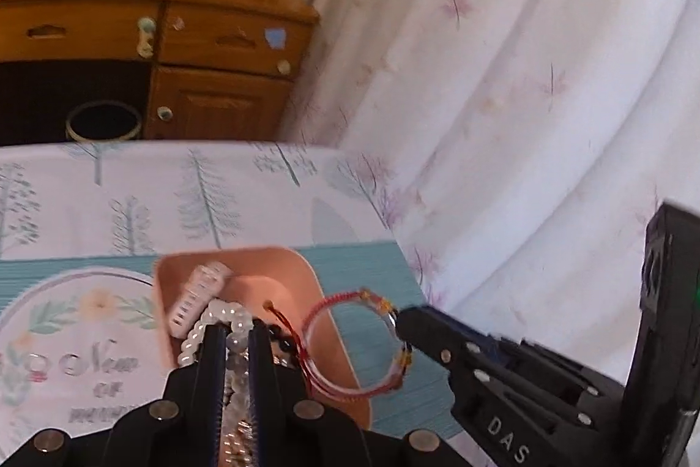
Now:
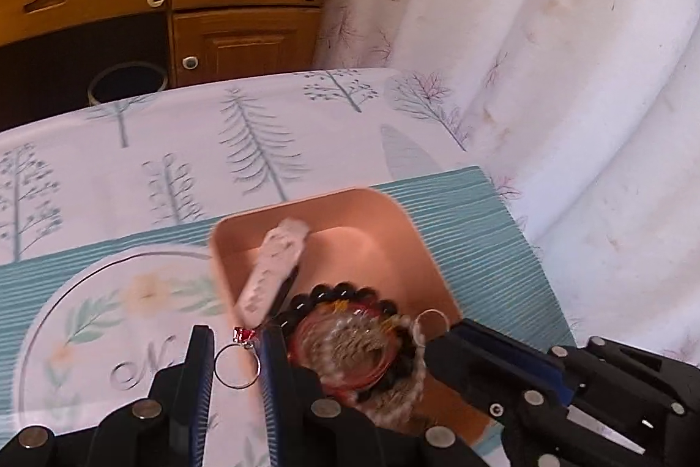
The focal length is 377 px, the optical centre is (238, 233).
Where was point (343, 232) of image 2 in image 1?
[262, 280]
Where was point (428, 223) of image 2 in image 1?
[334, 282]
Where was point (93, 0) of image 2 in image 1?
[91, 39]
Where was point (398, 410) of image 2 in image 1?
hidden
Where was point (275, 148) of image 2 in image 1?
[219, 206]
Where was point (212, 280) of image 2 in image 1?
[151, 301]
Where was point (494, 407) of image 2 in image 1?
on the gripper
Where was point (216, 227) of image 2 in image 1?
[160, 261]
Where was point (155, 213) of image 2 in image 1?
[115, 243]
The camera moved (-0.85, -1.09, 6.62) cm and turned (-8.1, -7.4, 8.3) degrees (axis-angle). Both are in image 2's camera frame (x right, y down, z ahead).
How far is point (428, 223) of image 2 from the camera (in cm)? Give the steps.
Match in image 1: (334, 282)
Lens distortion: too large to triangulate
Estimated depth ~ 28.1 cm
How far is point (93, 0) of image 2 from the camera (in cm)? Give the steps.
Match in image 1: (91, 39)
Lens distortion: too large to triangulate
Estimated depth ~ 59.0 cm
